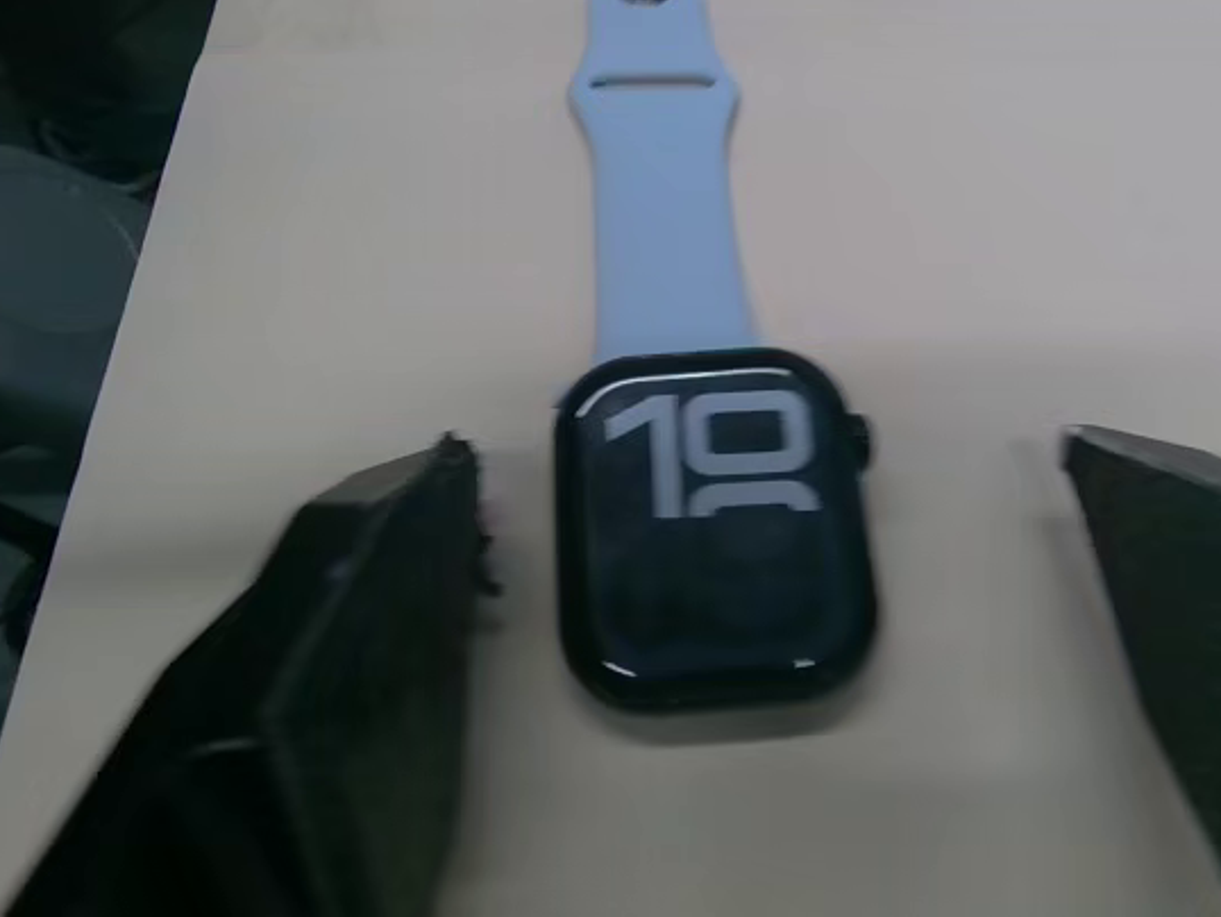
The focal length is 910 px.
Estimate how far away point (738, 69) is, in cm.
14.4
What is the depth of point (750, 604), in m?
0.09
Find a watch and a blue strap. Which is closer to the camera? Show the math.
Watch: pixel (716, 582), depth ~ 9.1 cm
Blue strap: pixel (657, 98), depth ~ 13.9 cm
Compare the depths: 9.1 < 13.9
Closer to the camera: watch
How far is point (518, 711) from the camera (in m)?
0.09
